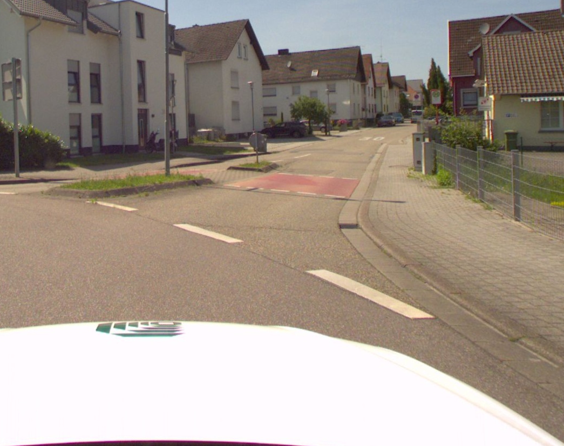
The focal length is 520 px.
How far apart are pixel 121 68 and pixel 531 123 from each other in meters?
21.5

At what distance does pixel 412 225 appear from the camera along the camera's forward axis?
913 cm

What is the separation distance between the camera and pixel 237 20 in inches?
1860

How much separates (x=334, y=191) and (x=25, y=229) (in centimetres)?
848

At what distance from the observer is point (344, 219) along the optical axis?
9850 mm

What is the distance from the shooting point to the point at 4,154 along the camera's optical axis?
17.5 metres

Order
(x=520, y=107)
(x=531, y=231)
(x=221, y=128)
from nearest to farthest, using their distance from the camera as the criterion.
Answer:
(x=531, y=231) < (x=520, y=107) < (x=221, y=128)

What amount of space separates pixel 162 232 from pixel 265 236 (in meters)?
1.46

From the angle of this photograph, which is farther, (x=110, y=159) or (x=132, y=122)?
(x=132, y=122)

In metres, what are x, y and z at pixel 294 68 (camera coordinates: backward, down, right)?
(-76.95, -21.83, 1.71)

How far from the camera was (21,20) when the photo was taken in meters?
21.2

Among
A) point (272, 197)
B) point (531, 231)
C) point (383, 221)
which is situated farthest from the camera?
point (272, 197)

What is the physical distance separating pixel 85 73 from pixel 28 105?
15.5 feet

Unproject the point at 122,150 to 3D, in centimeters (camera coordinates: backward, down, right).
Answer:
(-2835, -376, -885)

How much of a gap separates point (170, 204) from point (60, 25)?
18.4 meters

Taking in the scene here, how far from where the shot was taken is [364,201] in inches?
479

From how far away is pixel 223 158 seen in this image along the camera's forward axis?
2783 cm

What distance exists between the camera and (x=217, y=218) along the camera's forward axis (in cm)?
898

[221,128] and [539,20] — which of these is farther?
[539,20]

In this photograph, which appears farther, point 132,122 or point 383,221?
point 132,122

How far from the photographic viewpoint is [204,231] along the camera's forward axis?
25.7 feet

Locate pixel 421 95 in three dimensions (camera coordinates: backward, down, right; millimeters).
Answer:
(-44960, -10049, 10468)

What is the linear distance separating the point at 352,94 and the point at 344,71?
3.41m
